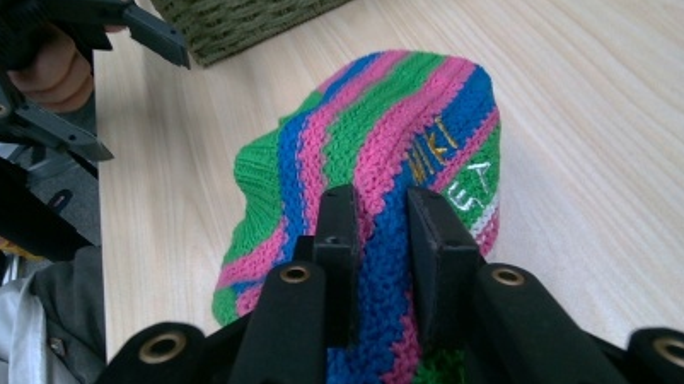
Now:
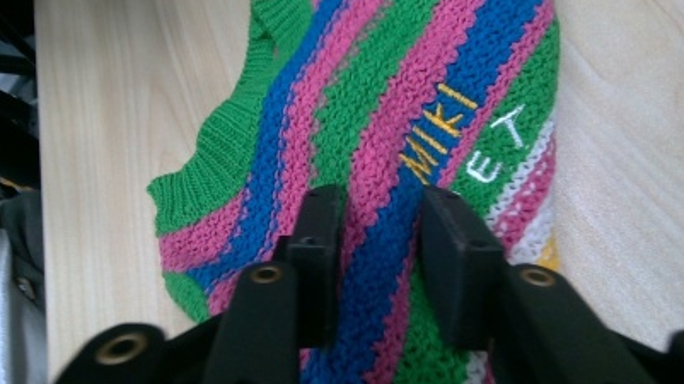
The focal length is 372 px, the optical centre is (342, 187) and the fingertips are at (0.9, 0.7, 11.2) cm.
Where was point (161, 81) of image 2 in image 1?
[192, 194]
